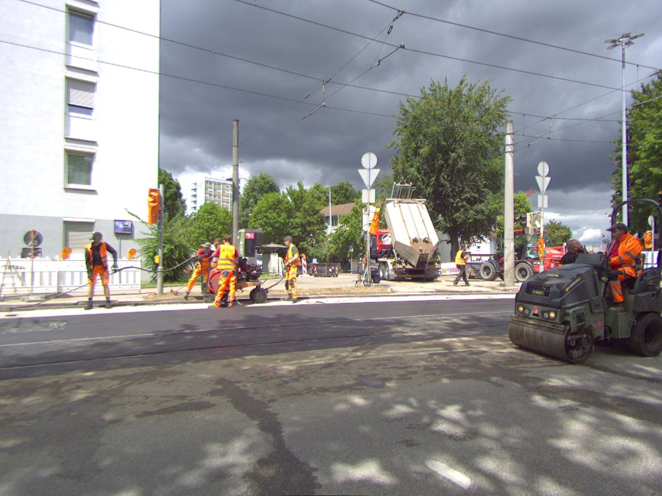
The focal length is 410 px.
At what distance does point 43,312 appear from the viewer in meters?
8.22

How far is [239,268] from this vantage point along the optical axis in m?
11.3

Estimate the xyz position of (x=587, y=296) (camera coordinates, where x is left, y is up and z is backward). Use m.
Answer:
(-3.96, -0.72, -6.32)

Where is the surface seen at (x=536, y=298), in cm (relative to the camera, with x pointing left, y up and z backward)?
(-297, -70, -592)

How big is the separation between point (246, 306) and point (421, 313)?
4.26m

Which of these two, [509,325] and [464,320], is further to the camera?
[464,320]

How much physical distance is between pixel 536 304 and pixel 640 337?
197cm

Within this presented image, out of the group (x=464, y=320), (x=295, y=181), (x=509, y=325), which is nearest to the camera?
(x=509, y=325)

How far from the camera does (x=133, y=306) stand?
9589mm

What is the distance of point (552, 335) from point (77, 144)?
1774 cm

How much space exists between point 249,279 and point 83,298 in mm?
4333

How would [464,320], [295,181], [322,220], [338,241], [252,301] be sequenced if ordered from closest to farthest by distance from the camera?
[464,320]
[252,301]
[338,241]
[295,181]
[322,220]

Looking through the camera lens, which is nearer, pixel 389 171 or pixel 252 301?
pixel 252 301

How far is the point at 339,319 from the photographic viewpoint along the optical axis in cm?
831

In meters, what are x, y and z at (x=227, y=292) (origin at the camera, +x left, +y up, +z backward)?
(2.59, -1.07, -10.10)

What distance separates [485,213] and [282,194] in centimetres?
3081

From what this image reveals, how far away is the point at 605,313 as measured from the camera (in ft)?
20.4

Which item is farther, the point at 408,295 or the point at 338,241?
the point at 338,241

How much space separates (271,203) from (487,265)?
39.6m

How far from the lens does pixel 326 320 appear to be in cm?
816

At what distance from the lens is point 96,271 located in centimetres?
970

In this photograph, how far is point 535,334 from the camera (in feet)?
19.4

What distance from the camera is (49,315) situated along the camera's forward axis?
7.74 meters
